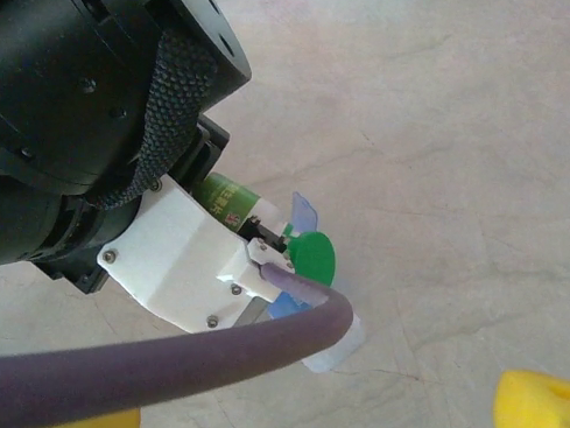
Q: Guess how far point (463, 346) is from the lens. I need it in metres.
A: Roughly 0.250 m.
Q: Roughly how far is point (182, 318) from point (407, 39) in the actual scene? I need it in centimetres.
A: They're about 35.5 cm apart.
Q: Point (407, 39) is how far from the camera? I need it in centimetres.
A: The camera is 43.8 cm from point (407, 39).
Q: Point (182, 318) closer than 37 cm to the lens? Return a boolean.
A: True
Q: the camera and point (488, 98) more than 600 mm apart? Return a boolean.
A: False
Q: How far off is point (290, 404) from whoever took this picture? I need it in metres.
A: Maybe 0.265 m.
